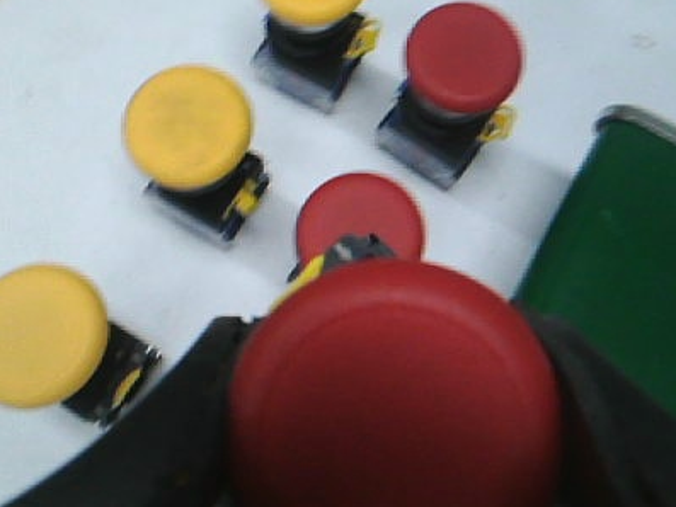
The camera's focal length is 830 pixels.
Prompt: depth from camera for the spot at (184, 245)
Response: 317 mm

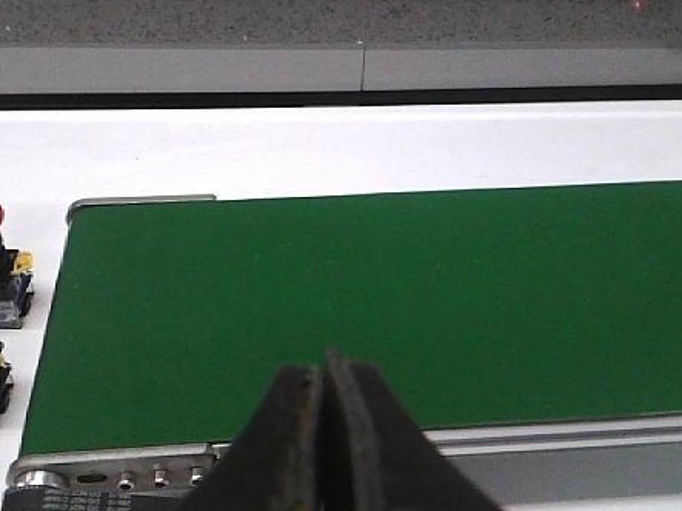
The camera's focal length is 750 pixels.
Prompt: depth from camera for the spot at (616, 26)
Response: 562 mm

